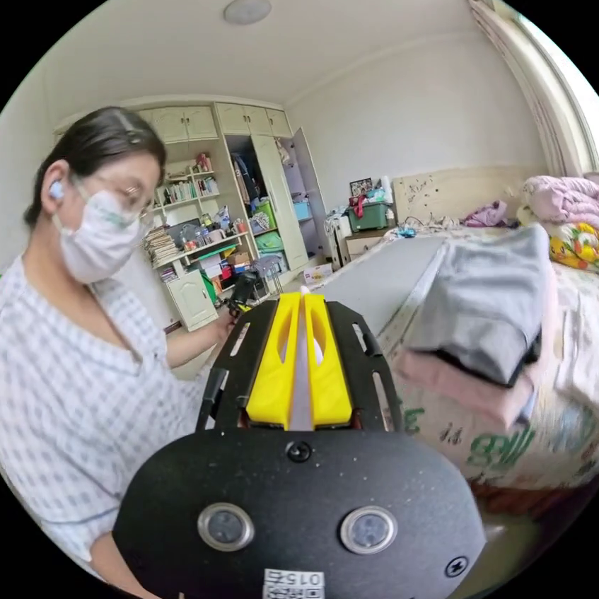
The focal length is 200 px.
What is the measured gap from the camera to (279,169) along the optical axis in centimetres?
380.1

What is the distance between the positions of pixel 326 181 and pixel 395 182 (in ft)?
5.074

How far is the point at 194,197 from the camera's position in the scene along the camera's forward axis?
10.854 feet

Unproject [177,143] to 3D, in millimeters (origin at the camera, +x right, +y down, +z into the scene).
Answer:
(-2122, -2736, 2488)

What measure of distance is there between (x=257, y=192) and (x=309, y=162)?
56.32 inches

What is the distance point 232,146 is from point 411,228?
3.770 m

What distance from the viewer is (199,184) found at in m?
3.343

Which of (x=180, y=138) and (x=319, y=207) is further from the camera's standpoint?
(x=319, y=207)

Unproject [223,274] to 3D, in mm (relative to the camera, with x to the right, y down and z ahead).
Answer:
(-1497, -508, 3782)

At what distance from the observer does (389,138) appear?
2.734 metres

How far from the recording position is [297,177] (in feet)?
14.316

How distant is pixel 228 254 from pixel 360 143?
11.258 feet

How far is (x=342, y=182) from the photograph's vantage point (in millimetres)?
3753

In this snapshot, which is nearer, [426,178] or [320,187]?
[426,178]

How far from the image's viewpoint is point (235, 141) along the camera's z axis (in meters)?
3.171

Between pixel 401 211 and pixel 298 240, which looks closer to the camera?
pixel 401 211

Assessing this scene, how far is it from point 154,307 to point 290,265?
2.936m

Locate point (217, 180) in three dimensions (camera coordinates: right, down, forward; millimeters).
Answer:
(-1673, -2440, 3492)

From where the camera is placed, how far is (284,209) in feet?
13.190

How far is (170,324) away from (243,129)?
13.847 feet

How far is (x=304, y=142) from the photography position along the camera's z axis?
3.695 meters
